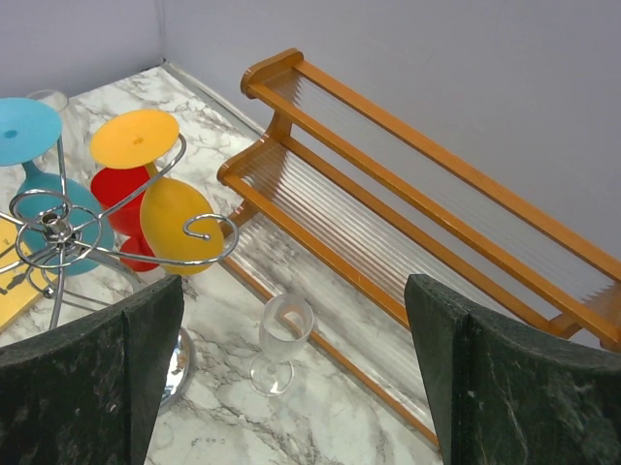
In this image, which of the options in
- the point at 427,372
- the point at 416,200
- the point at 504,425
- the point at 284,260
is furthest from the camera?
the point at 284,260

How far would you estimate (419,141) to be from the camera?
1.514 ft

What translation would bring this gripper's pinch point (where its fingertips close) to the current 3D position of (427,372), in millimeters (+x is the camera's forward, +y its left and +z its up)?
(-25, -44, -27)

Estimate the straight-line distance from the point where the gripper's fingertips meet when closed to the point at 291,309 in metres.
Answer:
0.260

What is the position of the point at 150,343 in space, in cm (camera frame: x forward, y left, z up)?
(11.6, 4.9, -3.3)

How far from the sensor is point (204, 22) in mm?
799

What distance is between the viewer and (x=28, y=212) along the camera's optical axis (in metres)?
0.342

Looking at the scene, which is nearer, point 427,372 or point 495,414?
point 495,414

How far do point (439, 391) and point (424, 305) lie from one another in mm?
27

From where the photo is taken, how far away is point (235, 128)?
0.849 meters

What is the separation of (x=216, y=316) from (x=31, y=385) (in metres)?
0.547

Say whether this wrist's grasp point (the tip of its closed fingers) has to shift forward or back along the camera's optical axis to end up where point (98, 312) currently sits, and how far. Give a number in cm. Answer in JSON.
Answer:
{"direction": "back", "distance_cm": 4.5}

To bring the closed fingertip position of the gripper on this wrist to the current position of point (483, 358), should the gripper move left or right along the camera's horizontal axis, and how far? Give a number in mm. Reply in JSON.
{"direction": "right", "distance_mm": 45}

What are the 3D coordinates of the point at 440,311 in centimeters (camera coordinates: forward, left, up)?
(11.2, -3.7, -2.3)

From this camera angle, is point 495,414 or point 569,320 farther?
point 569,320

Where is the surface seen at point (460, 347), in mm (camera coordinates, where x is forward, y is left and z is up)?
(97, -38, -29)

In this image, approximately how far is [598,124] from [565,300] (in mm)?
225

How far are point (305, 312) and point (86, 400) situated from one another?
32.3 cm

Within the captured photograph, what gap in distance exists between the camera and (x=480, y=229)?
18.74 inches

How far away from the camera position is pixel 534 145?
1.633ft

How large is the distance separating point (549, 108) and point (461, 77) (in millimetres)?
117

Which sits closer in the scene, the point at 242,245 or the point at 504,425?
the point at 504,425

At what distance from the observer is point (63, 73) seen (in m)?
0.809

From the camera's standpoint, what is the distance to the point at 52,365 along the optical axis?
0.236ft

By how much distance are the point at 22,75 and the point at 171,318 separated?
0.885 m

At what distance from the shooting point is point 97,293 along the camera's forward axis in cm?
58.0

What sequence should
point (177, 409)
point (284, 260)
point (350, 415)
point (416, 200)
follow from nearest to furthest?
point (416, 200), point (177, 409), point (350, 415), point (284, 260)
